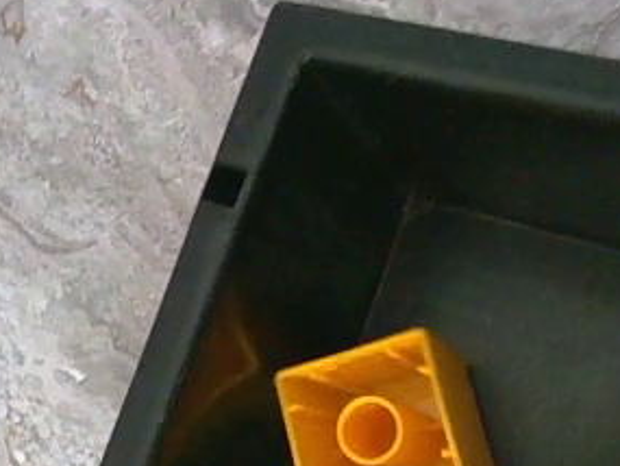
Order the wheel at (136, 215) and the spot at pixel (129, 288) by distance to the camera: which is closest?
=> no wheel visible
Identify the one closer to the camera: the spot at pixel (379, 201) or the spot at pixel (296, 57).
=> the spot at pixel (296, 57)
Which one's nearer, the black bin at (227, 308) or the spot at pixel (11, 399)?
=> the black bin at (227, 308)
